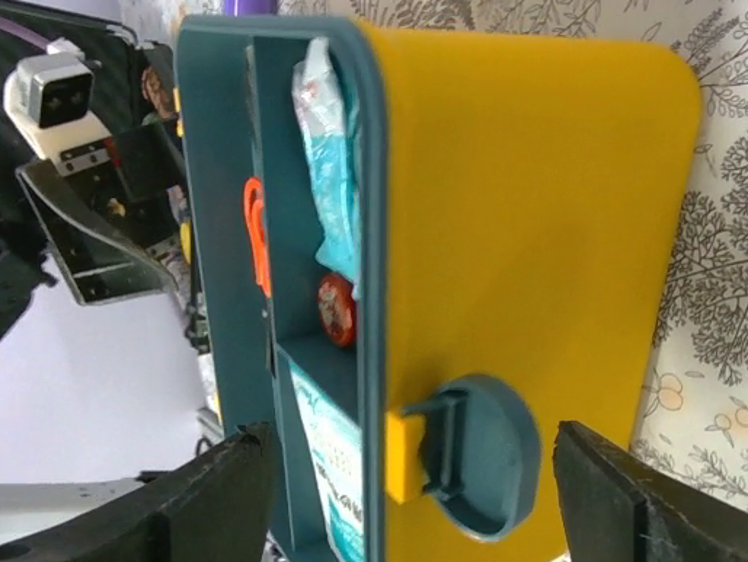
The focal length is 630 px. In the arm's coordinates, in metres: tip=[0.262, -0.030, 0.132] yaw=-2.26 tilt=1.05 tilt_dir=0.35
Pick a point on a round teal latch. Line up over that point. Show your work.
Round teal latch: at (482, 437)
Where the gripper would land: (500, 404)
Error right in the picture ≈ -0.006 m
Error up in the picture ≈ -0.013 m
Picture right, in the arm's axes = (cos(yaw), sin(yaw)) = (cos(-2.26), sin(-2.26)) = (-0.636, -0.772)
Picture up, in the arm's axes = (-sin(yaw), cos(yaw)) = (0.772, -0.636)
Move = error right × picture right + error up × picture up = -0.006 × (-0.636, -0.772) + (-0.013) × (0.772, -0.636) = (-0.006, 0.013) m
Goal = tip + move = (0.262, -0.030) + (-0.006, 0.013) = (0.256, -0.017) m
Length of the move = √((-0.006)² + 0.013²) = 0.014 m
Lined up before moving (within 0.02 m)? 0.014 < 0.02, so yes
